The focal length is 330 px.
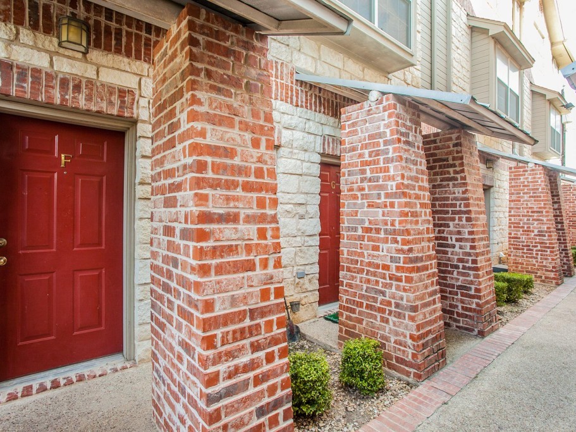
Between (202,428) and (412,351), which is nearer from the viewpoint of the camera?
(202,428)

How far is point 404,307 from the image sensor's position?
9.89 ft

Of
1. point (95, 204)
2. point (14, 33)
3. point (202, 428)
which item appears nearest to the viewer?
point (202, 428)

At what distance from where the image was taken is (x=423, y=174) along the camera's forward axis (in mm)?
3304

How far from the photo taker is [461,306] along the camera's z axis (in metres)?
4.09

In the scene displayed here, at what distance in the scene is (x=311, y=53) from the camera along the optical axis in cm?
465

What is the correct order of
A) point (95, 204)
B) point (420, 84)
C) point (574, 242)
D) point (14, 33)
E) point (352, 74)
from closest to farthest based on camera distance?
1. point (14, 33)
2. point (95, 204)
3. point (352, 74)
4. point (420, 84)
5. point (574, 242)

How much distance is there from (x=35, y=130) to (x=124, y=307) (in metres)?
1.72

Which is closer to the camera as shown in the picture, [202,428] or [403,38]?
[202,428]

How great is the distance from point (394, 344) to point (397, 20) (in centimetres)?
551

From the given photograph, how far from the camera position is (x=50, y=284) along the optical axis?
2870 millimetres

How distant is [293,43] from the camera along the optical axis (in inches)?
173

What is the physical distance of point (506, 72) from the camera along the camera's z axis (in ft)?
29.3

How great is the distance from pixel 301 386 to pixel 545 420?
72.9 inches

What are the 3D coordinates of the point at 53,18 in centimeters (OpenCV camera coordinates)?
(-185, -156, 264)

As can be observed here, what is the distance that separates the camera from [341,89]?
15.2 feet

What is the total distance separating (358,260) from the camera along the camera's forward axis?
3.42 meters

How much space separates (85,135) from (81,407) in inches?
87.6

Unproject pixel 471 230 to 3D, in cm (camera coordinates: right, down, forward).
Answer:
(222, 18, 395)

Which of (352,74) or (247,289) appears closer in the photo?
(247,289)

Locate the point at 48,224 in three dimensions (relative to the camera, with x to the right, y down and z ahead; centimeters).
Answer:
(-204, 7, 285)

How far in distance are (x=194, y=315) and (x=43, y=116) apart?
225 centimetres

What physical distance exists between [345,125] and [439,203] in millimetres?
1720
